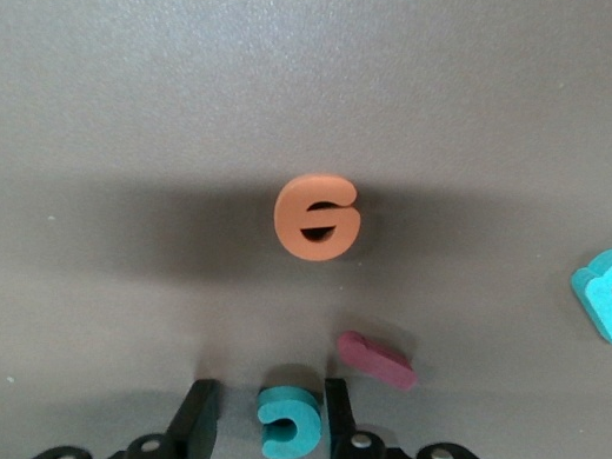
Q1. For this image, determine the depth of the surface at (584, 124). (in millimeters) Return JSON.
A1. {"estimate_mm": 139}

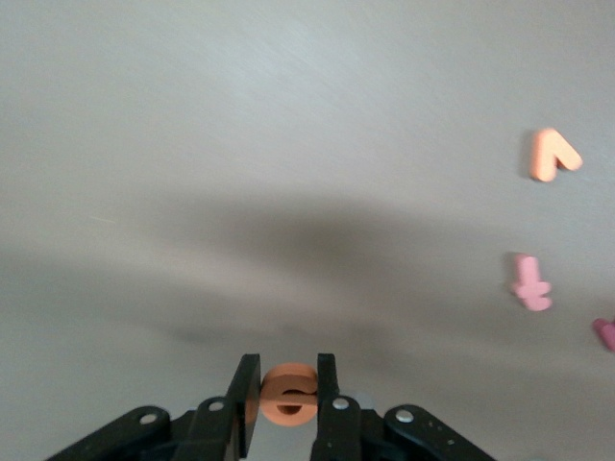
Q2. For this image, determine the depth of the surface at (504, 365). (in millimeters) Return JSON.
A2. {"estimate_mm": 222}

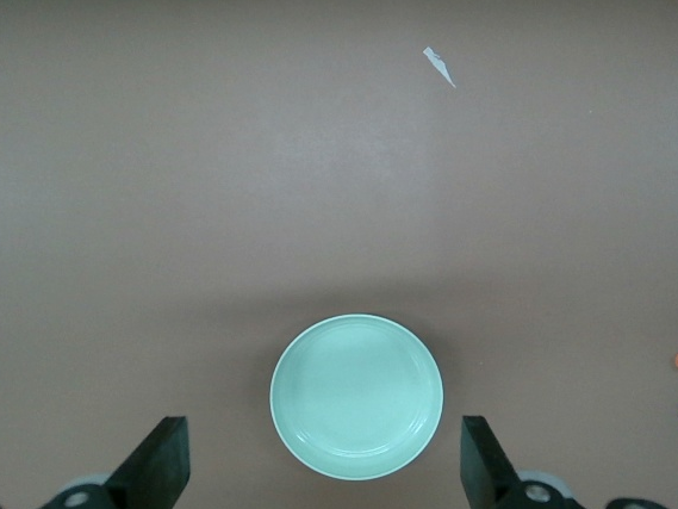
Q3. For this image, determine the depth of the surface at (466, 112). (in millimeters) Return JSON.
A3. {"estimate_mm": 516}

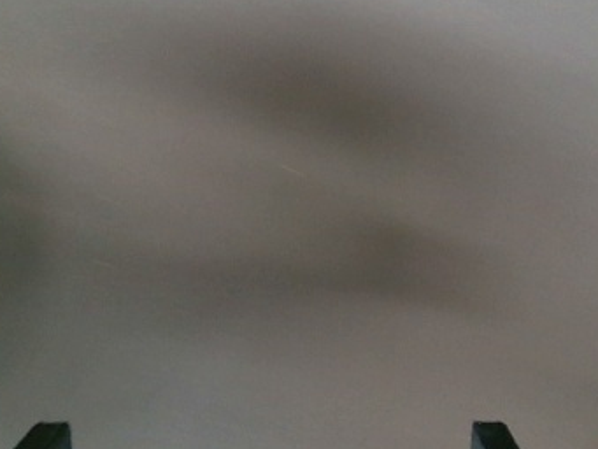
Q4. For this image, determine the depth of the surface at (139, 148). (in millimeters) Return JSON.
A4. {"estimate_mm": 258}

